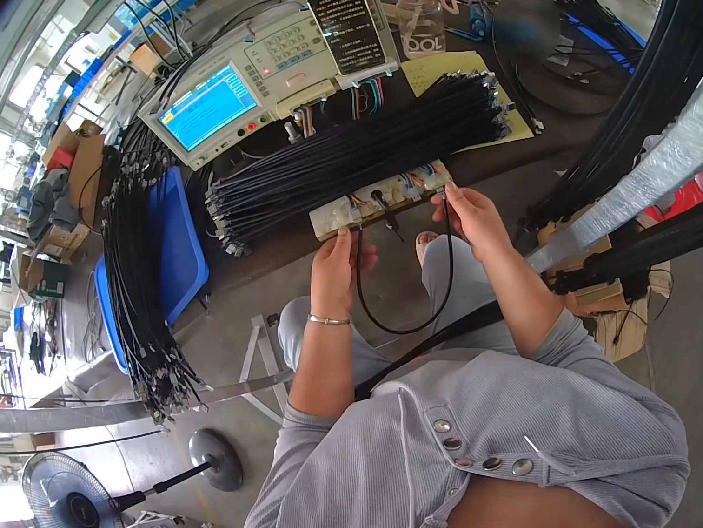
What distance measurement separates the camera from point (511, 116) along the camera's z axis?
0.393 metres

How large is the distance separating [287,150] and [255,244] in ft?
0.558

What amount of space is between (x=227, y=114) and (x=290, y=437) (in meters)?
0.508

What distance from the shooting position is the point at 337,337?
0.388 meters

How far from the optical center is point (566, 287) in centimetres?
45.7

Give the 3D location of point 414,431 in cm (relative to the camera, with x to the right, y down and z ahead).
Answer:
(5.6, 14.9, 22.0)

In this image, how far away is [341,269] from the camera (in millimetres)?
394

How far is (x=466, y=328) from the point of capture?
52.8cm

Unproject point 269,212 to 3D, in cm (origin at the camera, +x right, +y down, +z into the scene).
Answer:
(-13.4, -8.4, 44.9)

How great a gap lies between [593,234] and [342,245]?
1.209 feet

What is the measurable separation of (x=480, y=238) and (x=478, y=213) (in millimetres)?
35

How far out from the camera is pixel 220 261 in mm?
502

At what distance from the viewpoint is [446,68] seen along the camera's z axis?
460 millimetres

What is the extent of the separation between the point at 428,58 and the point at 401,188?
32.4 centimetres

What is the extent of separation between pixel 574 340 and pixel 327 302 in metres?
0.351

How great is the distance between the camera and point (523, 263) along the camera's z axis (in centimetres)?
33.8

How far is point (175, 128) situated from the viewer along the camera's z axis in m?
0.386

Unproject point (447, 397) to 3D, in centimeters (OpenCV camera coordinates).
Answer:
(9.3, 13.0, 24.6)
